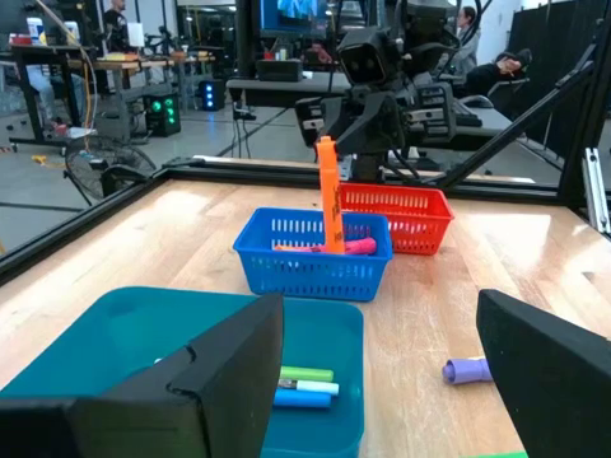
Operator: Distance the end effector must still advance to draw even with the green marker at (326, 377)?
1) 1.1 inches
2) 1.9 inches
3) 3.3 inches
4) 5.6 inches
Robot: 4)
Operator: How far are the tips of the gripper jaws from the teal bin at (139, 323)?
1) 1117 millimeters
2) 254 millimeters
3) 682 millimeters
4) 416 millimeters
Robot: 2)
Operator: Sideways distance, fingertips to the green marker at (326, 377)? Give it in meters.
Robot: 0.020 meters left
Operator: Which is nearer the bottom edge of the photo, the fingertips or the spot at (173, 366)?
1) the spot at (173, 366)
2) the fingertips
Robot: 1)
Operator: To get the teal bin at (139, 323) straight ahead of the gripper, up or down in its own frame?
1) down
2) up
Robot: 1)
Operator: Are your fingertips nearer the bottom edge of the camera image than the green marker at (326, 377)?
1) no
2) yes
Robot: 1)
